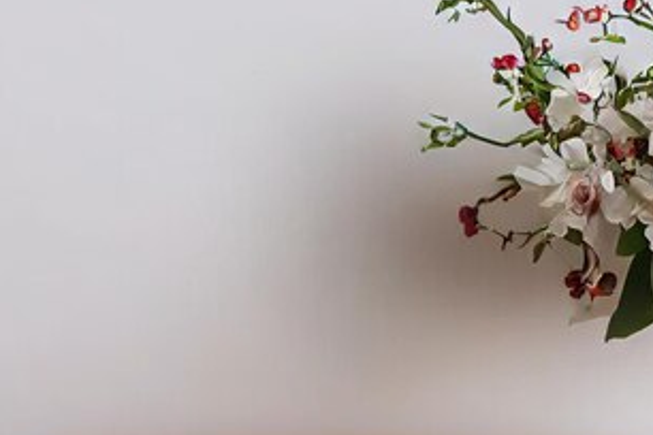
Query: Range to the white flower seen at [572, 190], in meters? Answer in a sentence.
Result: From where the picture was taken, the white flower seen at [572, 190] is about 1.904 m away.
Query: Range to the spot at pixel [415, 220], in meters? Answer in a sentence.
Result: From where the picture was taken, the spot at pixel [415, 220] is about 2.133 m away.
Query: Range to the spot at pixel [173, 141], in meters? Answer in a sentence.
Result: From where the picture was taken, the spot at pixel [173, 141] is about 2.142 m away.
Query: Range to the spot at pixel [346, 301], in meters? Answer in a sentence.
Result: From where the picture was taken, the spot at pixel [346, 301] is about 2.135 m away.
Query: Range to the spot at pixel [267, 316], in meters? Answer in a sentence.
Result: From where the picture was taken, the spot at pixel [267, 316] is about 2.139 m away.
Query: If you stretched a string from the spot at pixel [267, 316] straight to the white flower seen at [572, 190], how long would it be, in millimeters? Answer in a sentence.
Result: The spot at pixel [267, 316] and the white flower seen at [572, 190] are 372 mm apart.
